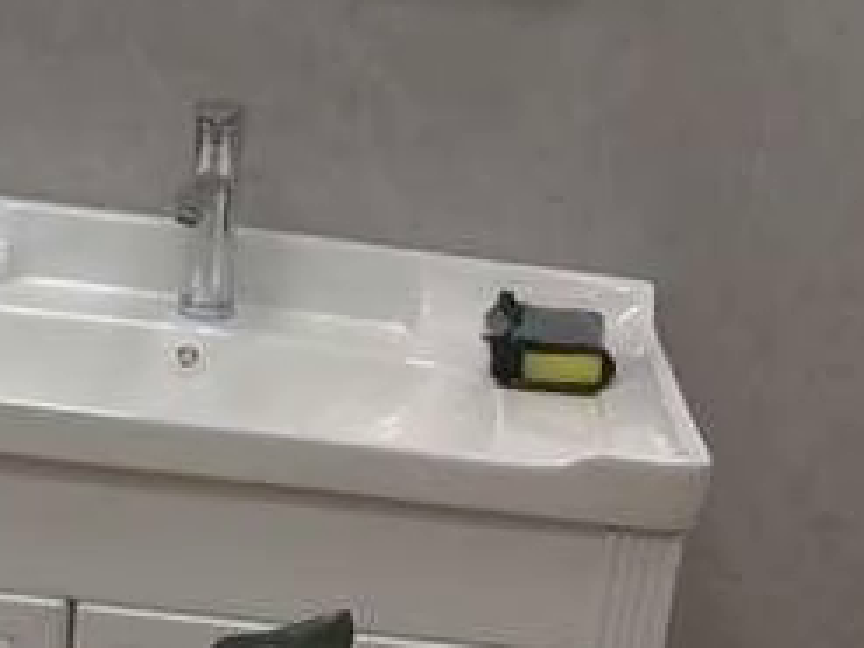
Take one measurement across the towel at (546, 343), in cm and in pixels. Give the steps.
Real size ≈ 10.2 cm
Edge pixels: (485, 338), (611, 350)
Apparent size = √((611 − 485)² + (350 − 338)²) = 127 px
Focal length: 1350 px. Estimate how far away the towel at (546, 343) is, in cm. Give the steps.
Distance = focal length × real size ÷ apparent size = 1350 × 10.2 ÷ 127 = 108.4 cm
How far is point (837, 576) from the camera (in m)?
1.354
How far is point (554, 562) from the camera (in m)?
0.835
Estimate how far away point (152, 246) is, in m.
1.199
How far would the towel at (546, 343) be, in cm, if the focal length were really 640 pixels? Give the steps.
Distance = focal length × real size ÷ apparent size = 640 × 10.2 ÷ 127 = 51.4 cm
